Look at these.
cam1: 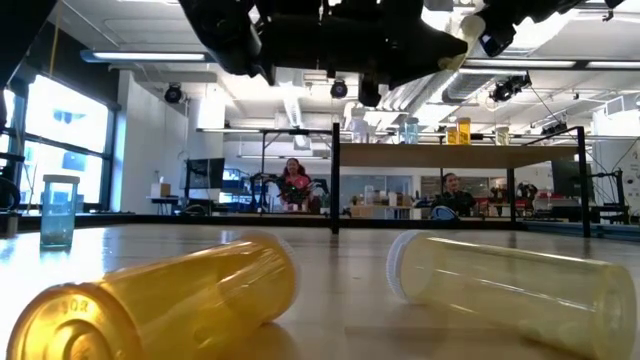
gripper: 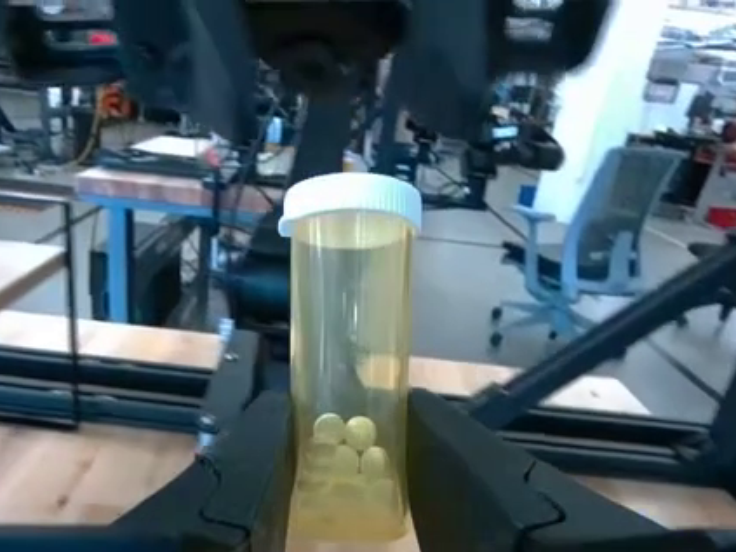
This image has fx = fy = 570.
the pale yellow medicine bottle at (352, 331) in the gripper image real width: 2.2 cm
